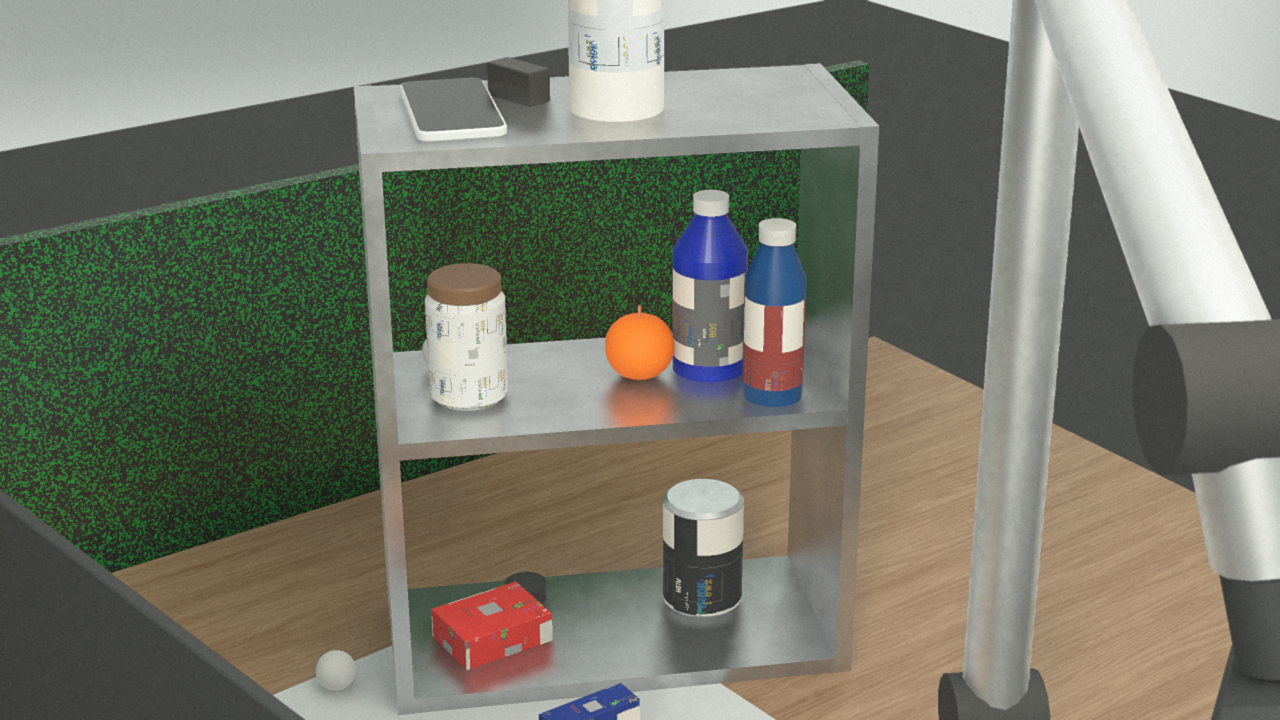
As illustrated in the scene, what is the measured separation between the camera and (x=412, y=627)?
68.36 inches

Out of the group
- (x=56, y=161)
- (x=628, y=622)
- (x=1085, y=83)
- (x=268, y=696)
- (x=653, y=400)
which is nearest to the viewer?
(x=268, y=696)

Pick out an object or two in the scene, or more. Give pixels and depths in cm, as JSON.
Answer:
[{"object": "bottle", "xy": [774, 319], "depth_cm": 155.9}, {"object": "phone", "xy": [452, 110], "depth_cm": 150.2}]

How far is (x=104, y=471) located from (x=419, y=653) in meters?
0.40

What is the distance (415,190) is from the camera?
1.97 metres

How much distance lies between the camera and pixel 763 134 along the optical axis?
1475mm

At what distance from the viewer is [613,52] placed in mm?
1478

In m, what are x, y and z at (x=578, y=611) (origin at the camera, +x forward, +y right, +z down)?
(1.760, -0.057, 0.233)

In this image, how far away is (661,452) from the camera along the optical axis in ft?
6.85

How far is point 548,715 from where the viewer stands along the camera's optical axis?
1470 mm

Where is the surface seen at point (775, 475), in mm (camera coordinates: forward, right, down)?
(2038, 146, 124)

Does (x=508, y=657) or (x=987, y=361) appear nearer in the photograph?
(x=987, y=361)

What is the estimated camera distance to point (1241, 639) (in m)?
0.78

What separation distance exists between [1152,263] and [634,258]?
1.37 metres

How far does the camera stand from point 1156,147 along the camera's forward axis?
88.3 cm

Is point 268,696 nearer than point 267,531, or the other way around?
point 268,696

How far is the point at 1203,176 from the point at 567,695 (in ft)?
3.05

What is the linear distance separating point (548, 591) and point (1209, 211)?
1052 millimetres
